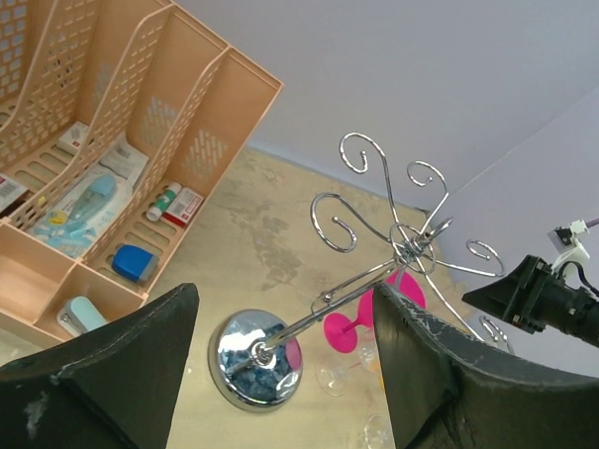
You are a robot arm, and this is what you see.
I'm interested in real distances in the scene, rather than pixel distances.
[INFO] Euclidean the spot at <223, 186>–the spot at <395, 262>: 44.4 cm
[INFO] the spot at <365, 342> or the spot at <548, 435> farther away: The spot at <365, 342>
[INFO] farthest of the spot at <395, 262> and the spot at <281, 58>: The spot at <281, 58>
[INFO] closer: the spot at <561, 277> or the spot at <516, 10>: The spot at <561, 277>
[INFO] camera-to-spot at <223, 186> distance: 73.1 cm
